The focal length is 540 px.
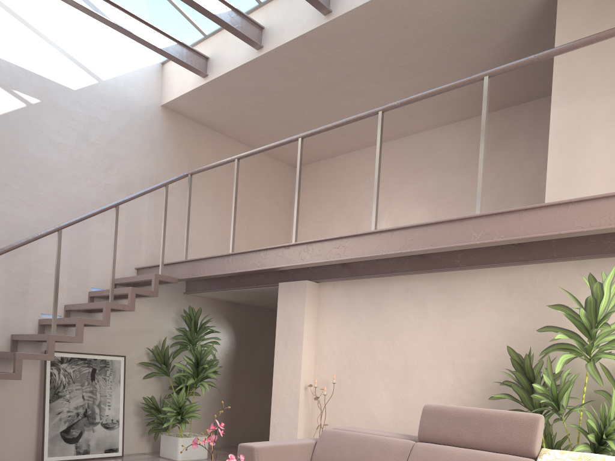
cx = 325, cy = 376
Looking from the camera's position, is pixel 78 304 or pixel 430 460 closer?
pixel 430 460

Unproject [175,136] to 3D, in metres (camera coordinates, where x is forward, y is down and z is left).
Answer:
(6.82, -3.00, 1.89)

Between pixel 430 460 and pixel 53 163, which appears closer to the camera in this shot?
pixel 430 460

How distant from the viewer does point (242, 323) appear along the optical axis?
7.79m

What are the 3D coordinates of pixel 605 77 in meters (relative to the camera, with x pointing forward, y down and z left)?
(3.92, -2.15, -2.01)

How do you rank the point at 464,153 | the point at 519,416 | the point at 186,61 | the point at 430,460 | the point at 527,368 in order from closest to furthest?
the point at 519,416, the point at 430,460, the point at 527,368, the point at 186,61, the point at 464,153

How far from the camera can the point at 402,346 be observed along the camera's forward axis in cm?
485

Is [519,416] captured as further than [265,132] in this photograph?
No

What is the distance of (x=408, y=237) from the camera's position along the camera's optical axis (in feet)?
13.2

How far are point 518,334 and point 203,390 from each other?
11.5ft

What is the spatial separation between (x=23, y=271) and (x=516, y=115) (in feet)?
18.3

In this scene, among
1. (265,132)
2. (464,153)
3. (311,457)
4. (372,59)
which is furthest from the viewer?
(265,132)

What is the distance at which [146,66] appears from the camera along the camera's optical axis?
6.49 m

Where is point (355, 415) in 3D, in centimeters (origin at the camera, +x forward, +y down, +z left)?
(516, 37, -28)

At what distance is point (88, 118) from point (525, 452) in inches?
227

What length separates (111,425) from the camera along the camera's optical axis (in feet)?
20.3

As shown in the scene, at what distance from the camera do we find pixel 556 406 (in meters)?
3.30

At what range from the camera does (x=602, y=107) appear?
12.9 feet

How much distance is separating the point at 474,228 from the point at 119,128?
4652mm

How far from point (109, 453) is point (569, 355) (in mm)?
4979

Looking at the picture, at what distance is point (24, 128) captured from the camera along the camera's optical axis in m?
5.52

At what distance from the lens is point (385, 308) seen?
498 centimetres

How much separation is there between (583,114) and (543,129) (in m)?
2.11
